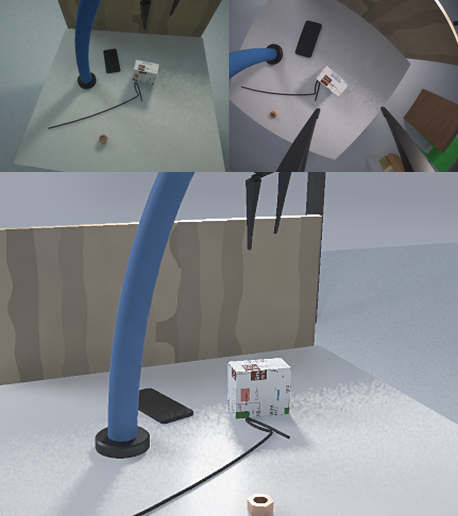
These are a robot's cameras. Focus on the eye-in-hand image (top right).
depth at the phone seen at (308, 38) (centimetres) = 40
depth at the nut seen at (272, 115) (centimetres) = 45
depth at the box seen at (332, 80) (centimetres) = 37
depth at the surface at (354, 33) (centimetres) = 43
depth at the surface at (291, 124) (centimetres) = 49
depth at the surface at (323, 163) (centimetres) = 145
